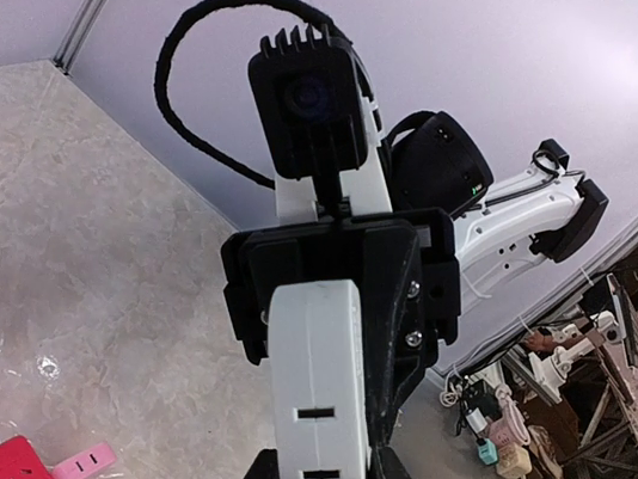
How much distance separates the camera from the spot at pixel x=115, y=154?
Answer:
602 mm
What distance is the spot at pixel x=50, y=255 from the camera at?
Answer:
404 mm
Please tell me the depth of the spot at pixel x=510, y=472 as seen from the camera.
Answer:
694 mm
